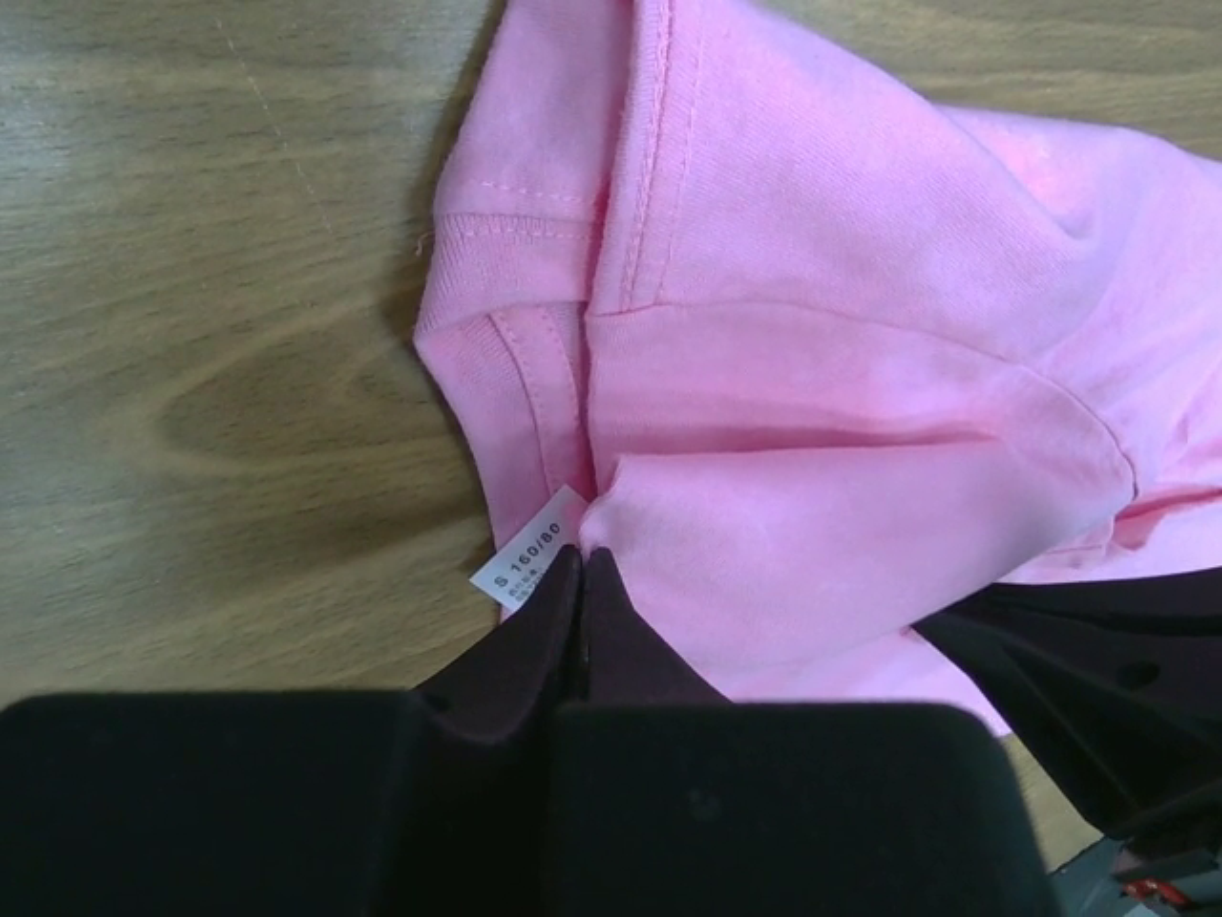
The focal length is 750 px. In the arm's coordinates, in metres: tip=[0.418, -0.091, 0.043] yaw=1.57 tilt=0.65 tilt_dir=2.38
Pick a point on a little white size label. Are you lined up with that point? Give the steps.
Little white size label: pixel (526, 554)
Where the gripper would land if it went straight down: (548, 523)
Gap right in the image ≈ -0.005 m
Gap up in the image ≈ -0.008 m
Image right, in the arm's axes = (cos(yaw), sin(yaw)) = (cos(1.57), sin(1.57)) = (0.001, 1.000)
Image up, in the arm's axes = (-sin(yaw), cos(yaw)) = (-1.000, 0.001)
Move = gap right × image right + gap up × image up = -0.005 × (0.001, 1.000) + (-0.008) × (-1.000, 0.001) = (0.008, -0.005) m
Target = tip + move = (0.418, -0.091) + (0.008, -0.005) = (0.426, -0.096) m
Length of the move = √(0.008² + (-0.005)²) = 0.009 m
Lined up (within 0.02 m)? 0.009 < 0.02, so yes
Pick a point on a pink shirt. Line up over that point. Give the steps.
Pink shirt: pixel (821, 383)
Where the gripper would land if it went straight down: (548, 523)
Gap right in the image ≈ 0.067 m
Gap up in the image ≈ 0.024 m
Image right, in the arm's axes = (cos(yaw), sin(yaw)) = (cos(1.57), sin(1.57)) = (0.001, 1.000)
Image up, in the arm's axes = (-sin(yaw), cos(yaw)) = (-1.000, 0.001)
Move = gap right × image right + gap up × image up = 0.067 × (0.001, 1.000) + 0.024 × (-1.000, 0.001) = (-0.024, 0.067) m
Target = tip + move = (0.418, -0.091) + (-0.024, 0.067) = (0.394, -0.024) m
Length of the move = √((-0.024)² + 0.067²) = 0.071 m
Already lined up (within 0.02 m)? 0.071 ≥ 0.02, so no
